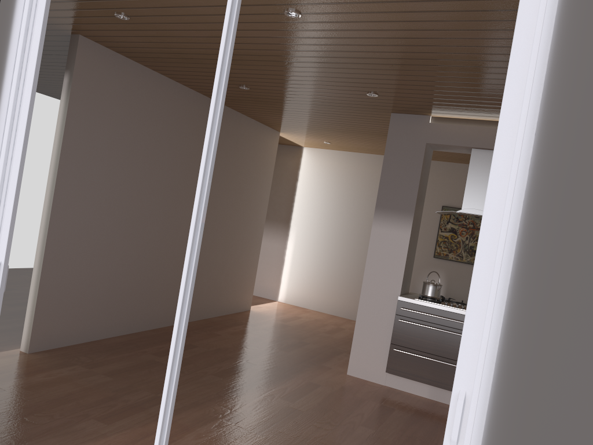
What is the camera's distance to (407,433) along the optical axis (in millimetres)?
3957

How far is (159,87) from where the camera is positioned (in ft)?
17.1

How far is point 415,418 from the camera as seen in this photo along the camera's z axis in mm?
4324

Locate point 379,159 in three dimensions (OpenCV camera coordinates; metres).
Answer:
(1.33, -1.01, 8.28)

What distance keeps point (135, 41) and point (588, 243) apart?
3.83 metres

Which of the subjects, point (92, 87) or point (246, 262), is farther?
point (246, 262)

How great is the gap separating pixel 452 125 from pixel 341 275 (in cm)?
399

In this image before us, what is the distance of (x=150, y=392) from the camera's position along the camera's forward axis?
12.9 feet

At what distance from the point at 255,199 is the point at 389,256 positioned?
2.75 m

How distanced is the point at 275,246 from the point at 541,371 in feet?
24.9

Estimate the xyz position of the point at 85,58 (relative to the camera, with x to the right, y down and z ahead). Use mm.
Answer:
(-1789, -1395, 4364)

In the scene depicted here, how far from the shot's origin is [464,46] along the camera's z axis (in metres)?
3.13

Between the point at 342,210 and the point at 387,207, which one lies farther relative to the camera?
the point at 342,210

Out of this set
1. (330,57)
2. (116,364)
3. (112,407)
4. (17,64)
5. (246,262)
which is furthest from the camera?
(246,262)

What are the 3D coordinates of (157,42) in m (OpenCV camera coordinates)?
(-1.11, -1.44, 4.13)

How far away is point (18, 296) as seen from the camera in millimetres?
6162

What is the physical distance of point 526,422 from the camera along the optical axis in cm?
145

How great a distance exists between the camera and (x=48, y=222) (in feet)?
14.1

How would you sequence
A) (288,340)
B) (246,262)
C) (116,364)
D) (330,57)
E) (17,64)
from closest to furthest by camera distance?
(17,64) → (330,57) → (116,364) → (288,340) → (246,262)

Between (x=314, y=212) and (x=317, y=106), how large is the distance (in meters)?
3.36

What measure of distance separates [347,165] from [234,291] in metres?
2.87

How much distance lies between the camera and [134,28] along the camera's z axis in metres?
3.87

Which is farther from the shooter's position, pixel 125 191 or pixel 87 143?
pixel 125 191
